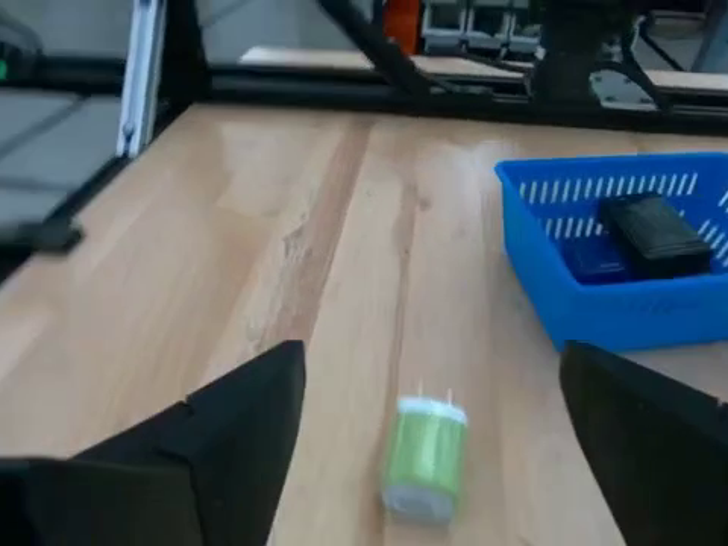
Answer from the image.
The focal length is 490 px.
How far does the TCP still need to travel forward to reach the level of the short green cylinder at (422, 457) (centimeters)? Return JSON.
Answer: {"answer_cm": 4.5}
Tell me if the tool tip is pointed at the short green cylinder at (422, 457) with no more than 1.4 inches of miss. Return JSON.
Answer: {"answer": false}
